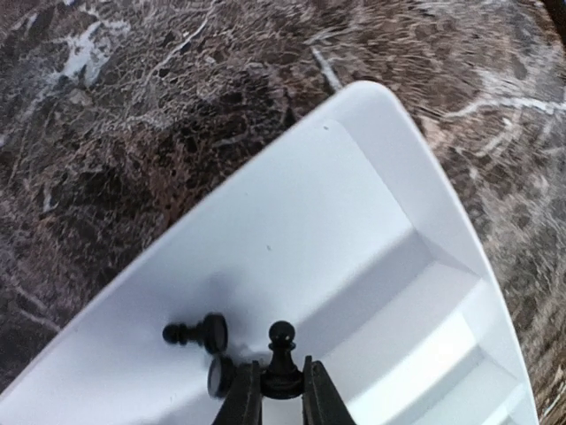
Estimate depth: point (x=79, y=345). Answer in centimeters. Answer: Point (x=79, y=345) has a depth from the camera of 10.4 cm.
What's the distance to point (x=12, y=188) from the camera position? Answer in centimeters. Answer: Point (x=12, y=188) is at a depth of 9.7 cm.
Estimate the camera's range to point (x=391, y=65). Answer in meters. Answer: Relative to the camera, point (x=391, y=65) sits at a depth of 0.111 m.
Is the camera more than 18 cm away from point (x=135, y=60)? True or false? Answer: False.
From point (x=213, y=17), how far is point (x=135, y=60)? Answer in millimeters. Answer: The distance from point (x=213, y=17) to point (x=135, y=60) is 35 mm.
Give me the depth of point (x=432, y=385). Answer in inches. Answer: The camera sees point (x=432, y=385) at a depth of 5.0 in.
